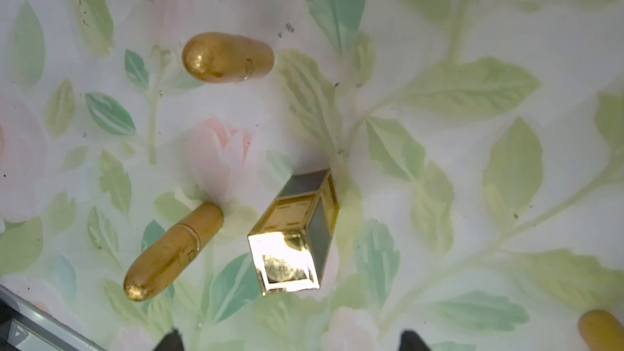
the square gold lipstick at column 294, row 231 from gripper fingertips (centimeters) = 4.4
